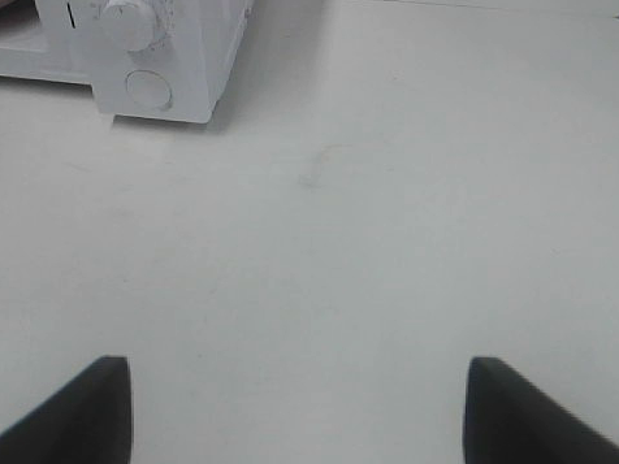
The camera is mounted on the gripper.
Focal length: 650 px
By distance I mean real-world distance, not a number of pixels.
Checking: how far is the spot at (488, 66) from the spot at (580, 404)?
=> Approximately 0.345 meters.
Estimate the distance from the camera to the spot at (107, 382).
=> 0.101 meters.
Estimate how far from the lens the spot at (147, 21) is.
=> Its depth is about 0.442 meters.
